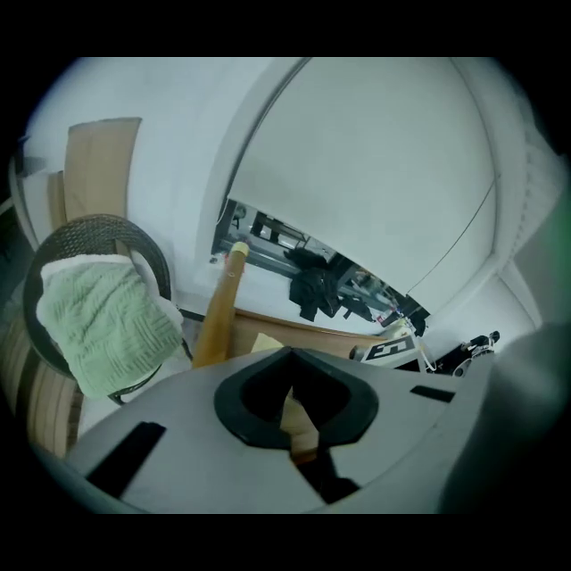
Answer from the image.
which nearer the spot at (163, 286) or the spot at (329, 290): the spot at (163, 286)
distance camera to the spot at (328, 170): 18.9 in
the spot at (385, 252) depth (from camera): 31.2 in
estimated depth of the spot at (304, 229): 26.2 in
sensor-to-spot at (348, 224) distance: 25.9 in
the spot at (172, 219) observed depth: 14.5 in
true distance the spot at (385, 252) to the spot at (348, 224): 15.1 in
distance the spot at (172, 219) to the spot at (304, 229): 23.0 in
